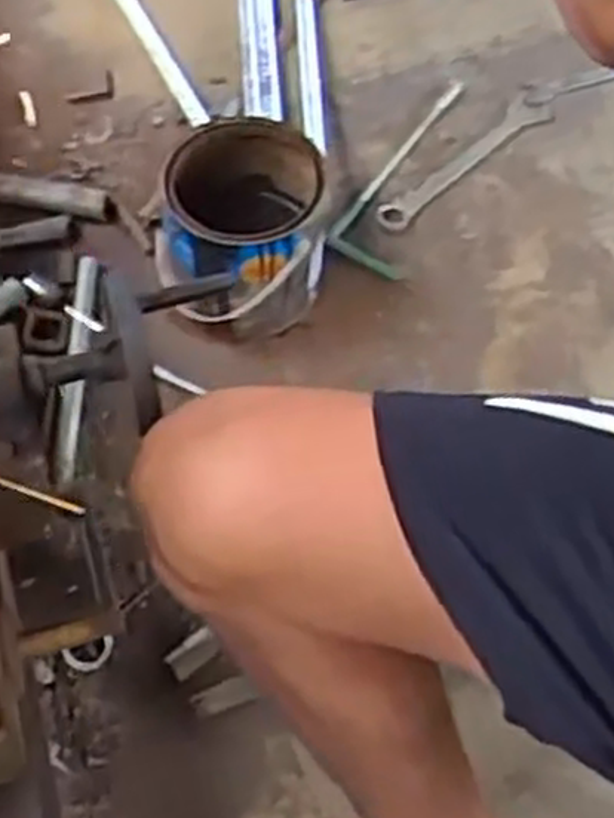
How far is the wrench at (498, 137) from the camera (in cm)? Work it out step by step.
Opposite edges: (378, 224), (550, 95)
True size across the line of sight ≈ 24.6 cm
Size in pixels = √((550 − 378)² + (224 − 95)²) = 215 px
Focal length ≈ 1100 px
Depth = focal length × true size ÷ size in pixels = 1100 × 24.6 ÷ 215 = 125.9 cm
